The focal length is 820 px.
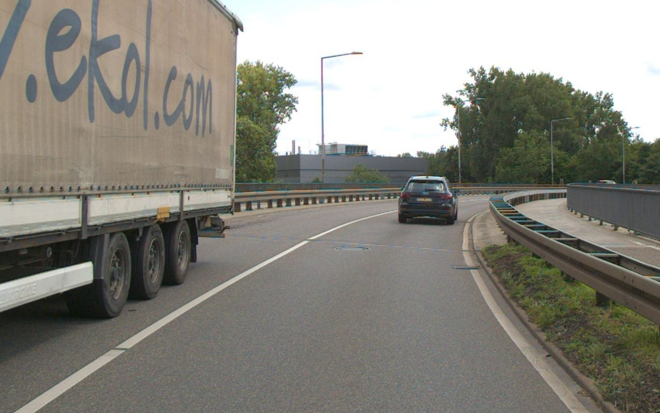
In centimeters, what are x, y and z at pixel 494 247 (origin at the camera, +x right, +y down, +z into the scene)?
(320, 75, 1596)

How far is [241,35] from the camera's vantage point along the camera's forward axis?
1437cm

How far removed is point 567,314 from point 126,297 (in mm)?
4614

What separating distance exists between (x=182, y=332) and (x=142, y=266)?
54.9 inches

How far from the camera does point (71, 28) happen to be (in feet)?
23.2

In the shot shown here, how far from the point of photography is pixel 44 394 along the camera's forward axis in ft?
20.0

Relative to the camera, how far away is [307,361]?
705 cm

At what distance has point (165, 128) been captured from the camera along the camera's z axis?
32.4ft

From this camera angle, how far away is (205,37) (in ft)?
38.8

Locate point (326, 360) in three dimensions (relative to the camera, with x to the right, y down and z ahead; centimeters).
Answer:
(-3, 126, 716)

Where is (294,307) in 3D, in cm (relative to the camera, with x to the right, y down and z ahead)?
(-42, 114, 986)

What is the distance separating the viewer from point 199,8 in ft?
37.8

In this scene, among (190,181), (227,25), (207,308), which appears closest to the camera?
(207,308)

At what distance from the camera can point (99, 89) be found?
7.73 meters

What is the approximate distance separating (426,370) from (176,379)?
79.3 inches

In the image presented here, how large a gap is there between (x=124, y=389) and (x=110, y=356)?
114cm

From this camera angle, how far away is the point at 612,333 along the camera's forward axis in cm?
711

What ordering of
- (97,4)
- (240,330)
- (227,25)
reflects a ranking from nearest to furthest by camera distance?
1. (97,4)
2. (240,330)
3. (227,25)

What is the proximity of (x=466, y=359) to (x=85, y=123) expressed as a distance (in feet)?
12.9

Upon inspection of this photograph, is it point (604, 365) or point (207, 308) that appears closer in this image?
point (604, 365)

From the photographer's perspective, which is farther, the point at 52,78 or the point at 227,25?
the point at 227,25

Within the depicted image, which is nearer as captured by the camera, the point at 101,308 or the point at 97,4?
the point at 97,4

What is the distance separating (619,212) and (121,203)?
14.6 m
